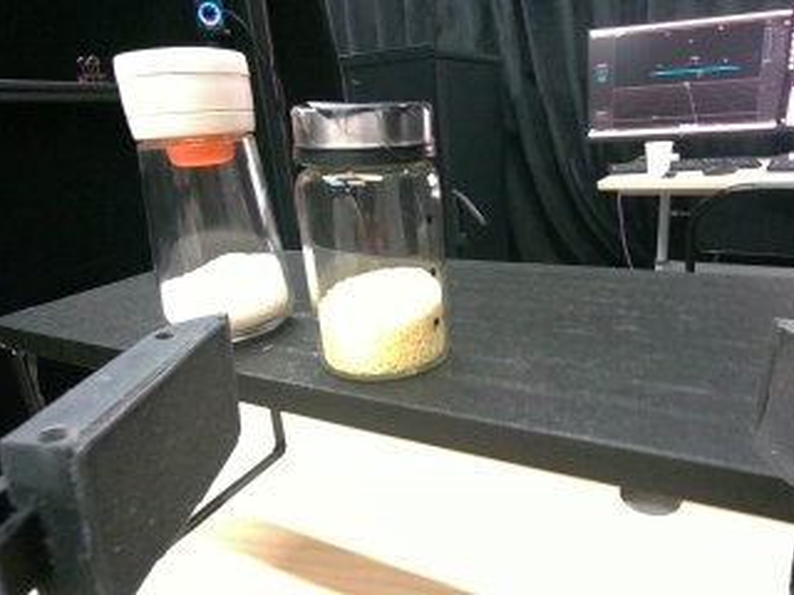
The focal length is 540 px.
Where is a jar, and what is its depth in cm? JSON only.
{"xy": [368, 184], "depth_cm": 19.6}
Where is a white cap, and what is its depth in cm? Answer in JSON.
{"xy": [182, 83], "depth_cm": 22.9}
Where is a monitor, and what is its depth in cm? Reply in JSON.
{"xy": [686, 75], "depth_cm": 171.8}
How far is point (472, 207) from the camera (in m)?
1.756
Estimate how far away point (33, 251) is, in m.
1.122
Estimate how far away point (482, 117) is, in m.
1.947
